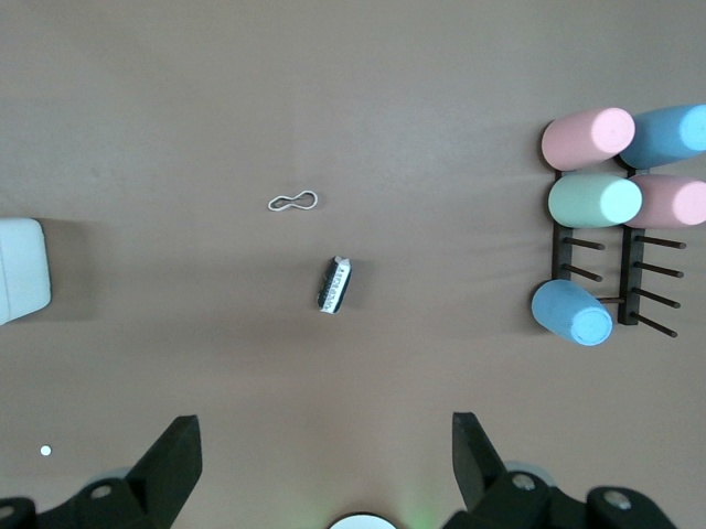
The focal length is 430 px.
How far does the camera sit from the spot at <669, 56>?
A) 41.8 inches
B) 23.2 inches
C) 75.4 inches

B

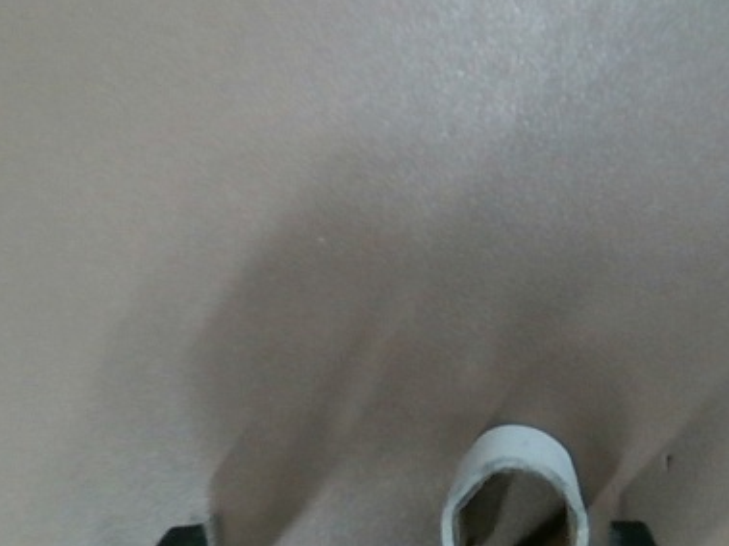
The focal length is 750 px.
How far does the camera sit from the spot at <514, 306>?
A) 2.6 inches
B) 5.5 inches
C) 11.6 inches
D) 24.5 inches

B

